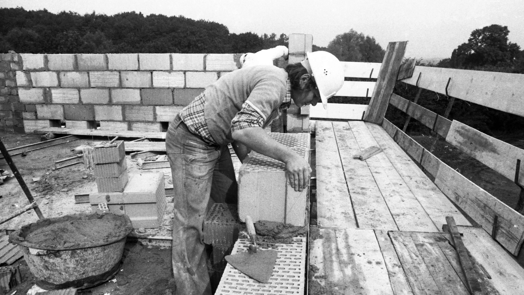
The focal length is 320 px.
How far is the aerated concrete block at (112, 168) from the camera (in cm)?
369.7
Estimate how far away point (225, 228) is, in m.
2.11
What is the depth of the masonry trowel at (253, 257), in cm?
160.2
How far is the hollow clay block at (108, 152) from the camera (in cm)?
367.2
